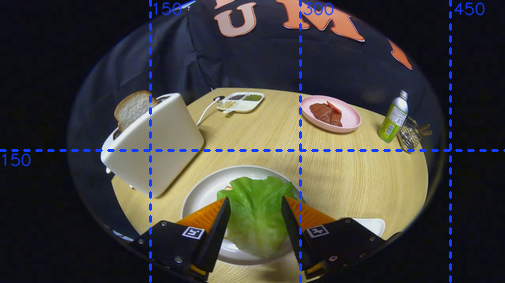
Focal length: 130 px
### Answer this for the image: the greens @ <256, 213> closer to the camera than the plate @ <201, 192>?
yes

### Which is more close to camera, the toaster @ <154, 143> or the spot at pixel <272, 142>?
toaster @ <154, 143>

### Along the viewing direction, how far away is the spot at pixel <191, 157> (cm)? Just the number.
26.7

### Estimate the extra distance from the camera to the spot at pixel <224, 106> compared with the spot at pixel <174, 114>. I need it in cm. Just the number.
24.4

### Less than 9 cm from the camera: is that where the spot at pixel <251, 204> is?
no

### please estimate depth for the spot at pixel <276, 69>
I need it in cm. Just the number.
54.5

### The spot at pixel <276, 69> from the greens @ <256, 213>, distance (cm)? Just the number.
69.1

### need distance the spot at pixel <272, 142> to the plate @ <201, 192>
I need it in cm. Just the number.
19.7

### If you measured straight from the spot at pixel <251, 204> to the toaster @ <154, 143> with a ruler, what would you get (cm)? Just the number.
19.3

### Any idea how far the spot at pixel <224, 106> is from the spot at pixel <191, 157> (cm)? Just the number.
26.2

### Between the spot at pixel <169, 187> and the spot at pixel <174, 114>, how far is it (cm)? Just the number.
18.1

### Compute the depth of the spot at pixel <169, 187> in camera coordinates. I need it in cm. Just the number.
22.6

